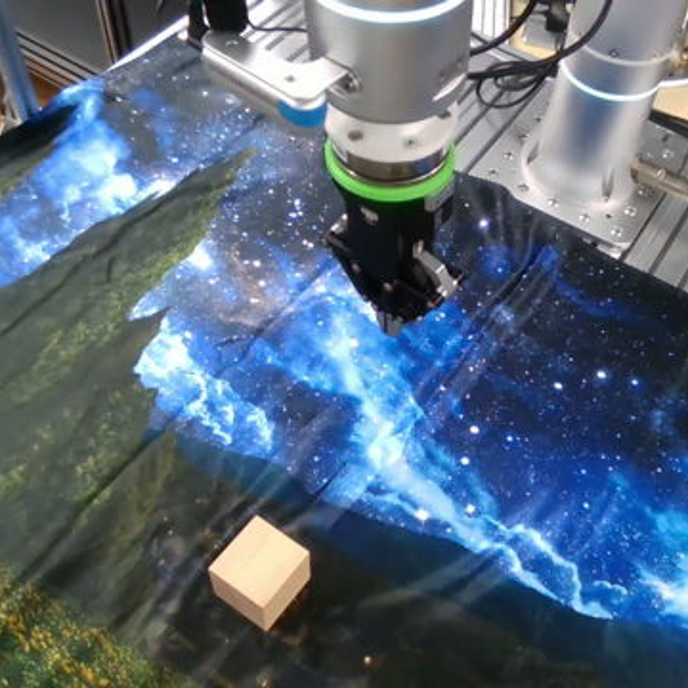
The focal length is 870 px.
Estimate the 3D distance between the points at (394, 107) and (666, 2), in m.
0.54
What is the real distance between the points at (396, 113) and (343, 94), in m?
0.03
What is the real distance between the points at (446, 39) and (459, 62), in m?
0.02
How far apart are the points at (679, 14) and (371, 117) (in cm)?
57.2
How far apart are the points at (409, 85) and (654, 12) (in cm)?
53.7
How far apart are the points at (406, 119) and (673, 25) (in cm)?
56.1
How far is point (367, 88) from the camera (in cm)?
49.9
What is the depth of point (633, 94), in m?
1.02
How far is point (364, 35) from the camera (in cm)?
47.0
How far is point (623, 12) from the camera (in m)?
0.94
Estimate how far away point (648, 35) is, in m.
0.95
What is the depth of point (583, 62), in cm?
100.3
